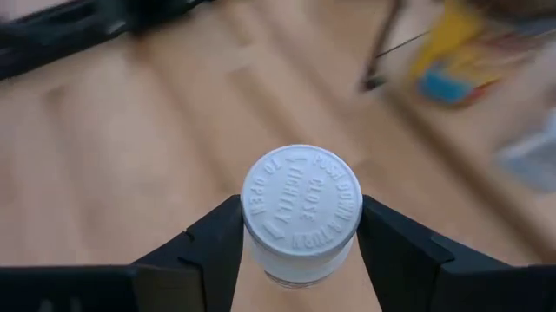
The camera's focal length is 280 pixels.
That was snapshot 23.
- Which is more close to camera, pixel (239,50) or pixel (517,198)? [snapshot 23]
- Pixel (517,198)
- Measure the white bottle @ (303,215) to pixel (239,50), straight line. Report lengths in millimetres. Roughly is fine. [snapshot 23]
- 310 mm
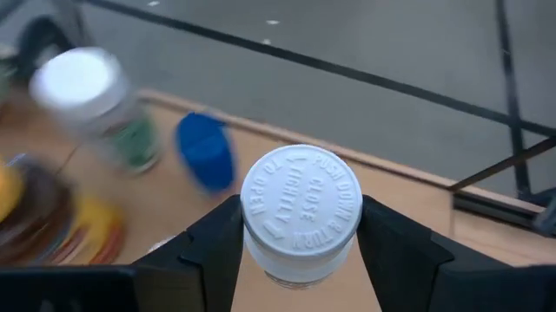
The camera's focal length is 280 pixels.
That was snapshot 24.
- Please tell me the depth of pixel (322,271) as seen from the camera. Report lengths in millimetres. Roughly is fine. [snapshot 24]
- 111 mm
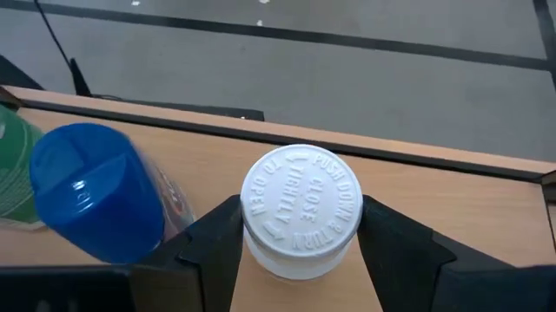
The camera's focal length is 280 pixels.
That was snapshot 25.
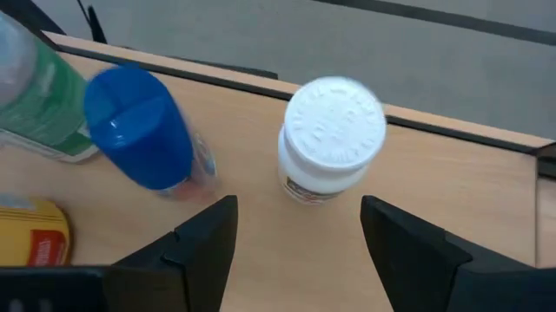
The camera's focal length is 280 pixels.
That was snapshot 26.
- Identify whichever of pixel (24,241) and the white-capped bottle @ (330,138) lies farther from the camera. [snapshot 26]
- Pixel (24,241)
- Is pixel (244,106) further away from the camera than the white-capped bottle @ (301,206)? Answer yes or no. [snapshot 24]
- Yes
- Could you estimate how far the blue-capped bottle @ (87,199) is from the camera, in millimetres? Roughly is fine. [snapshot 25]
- 106 mm
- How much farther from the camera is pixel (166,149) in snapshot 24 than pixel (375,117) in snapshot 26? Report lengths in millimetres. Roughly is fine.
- 179 mm
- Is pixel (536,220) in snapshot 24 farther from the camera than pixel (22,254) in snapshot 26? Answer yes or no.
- Yes
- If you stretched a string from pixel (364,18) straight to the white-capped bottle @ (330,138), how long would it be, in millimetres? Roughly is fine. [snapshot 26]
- 1458 mm
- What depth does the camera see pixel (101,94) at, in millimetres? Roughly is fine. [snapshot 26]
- 135 mm
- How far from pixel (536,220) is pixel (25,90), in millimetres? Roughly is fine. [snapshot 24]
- 659 mm
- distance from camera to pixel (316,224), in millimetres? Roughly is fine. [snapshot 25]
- 94 mm
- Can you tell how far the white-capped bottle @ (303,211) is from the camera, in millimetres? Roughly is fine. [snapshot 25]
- 96 mm
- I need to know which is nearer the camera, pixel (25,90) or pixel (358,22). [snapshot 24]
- Pixel (25,90)
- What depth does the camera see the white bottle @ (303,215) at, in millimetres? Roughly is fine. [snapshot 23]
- 95 mm
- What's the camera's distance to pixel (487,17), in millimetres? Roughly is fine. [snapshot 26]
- 1362 mm
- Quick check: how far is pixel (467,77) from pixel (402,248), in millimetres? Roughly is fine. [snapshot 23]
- 214 mm
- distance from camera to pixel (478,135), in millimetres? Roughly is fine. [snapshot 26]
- 230 mm
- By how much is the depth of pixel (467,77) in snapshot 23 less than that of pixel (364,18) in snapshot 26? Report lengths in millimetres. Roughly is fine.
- 1132 mm
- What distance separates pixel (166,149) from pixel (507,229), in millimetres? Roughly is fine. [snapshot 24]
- 429 mm
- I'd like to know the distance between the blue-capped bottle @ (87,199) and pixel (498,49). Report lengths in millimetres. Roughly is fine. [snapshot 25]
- 1892 mm
